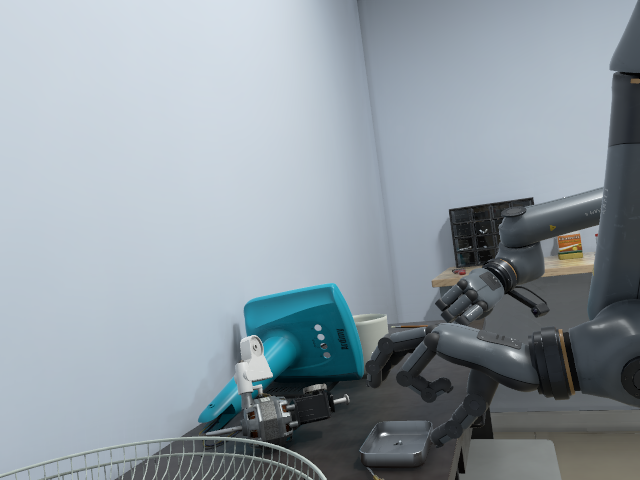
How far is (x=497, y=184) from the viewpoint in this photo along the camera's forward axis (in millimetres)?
2768

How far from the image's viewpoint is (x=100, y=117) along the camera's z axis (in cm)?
90.6

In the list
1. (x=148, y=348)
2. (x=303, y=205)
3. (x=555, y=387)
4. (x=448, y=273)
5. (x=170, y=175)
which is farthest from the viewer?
(x=448, y=273)

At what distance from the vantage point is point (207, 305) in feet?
3.76

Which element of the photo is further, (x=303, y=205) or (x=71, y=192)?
(x=303, y=205)

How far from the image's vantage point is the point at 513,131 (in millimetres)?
2737

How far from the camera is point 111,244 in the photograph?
0.89m

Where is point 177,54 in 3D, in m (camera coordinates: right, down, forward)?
(-0.309, -0.402, 1.160)

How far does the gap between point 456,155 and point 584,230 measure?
73.3cm

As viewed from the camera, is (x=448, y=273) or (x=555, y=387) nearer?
(x=555, y=387)

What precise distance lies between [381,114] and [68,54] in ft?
7.44

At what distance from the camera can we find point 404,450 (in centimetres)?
78.1

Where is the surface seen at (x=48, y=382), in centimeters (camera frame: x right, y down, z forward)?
(-37.6, 19.7, 74.0)

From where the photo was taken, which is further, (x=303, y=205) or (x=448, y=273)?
(x=448, y=273)

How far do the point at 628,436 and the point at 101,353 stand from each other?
2.58 m

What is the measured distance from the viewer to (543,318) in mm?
2711

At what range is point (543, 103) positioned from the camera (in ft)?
8.82

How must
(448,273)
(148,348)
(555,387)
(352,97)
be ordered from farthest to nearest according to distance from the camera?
(352,97)
(448,273)
(148,348)
(555,387)

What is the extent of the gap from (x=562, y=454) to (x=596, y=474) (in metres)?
0.23

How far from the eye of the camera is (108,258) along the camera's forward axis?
0.88m

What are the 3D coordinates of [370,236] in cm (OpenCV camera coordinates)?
(24.5, -1.7, 259.5)

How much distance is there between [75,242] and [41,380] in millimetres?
208

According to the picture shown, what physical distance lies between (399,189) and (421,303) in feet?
2.08
